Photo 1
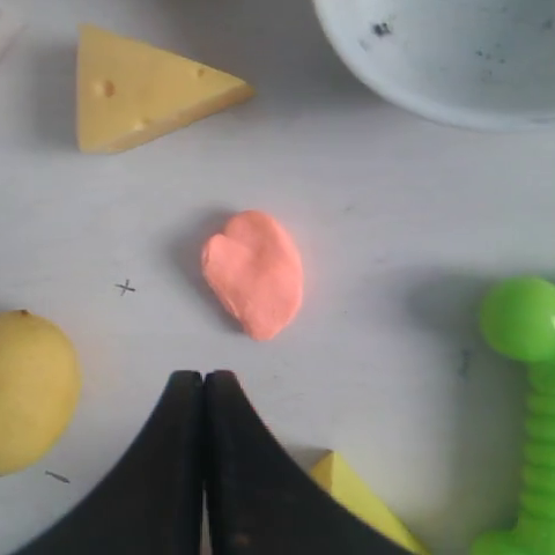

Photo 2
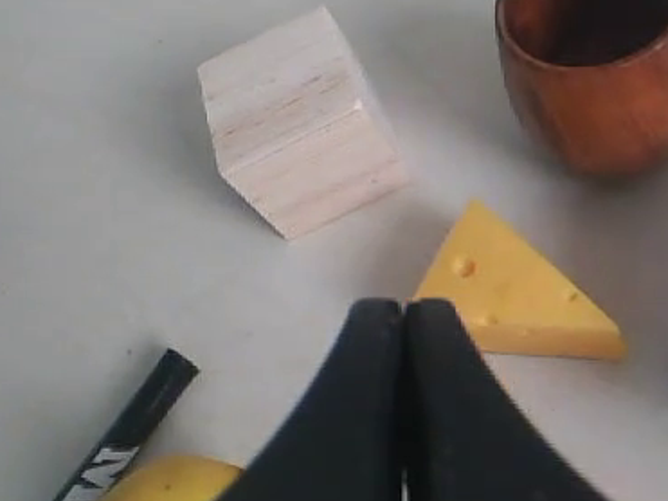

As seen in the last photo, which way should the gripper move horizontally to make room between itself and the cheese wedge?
left
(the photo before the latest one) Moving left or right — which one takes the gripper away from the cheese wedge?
right
